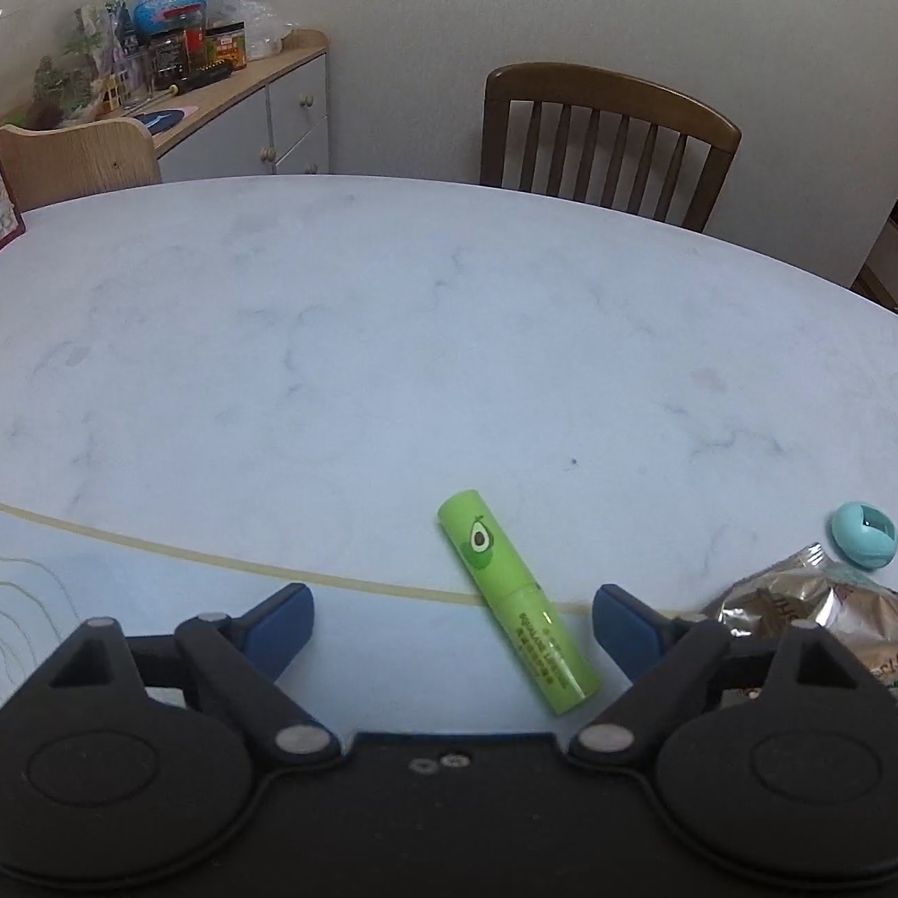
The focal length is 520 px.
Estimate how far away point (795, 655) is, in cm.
7.3
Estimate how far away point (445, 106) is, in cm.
80.4
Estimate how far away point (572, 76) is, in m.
0.647
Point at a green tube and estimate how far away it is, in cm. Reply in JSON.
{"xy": [538, 634], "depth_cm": 15.2}
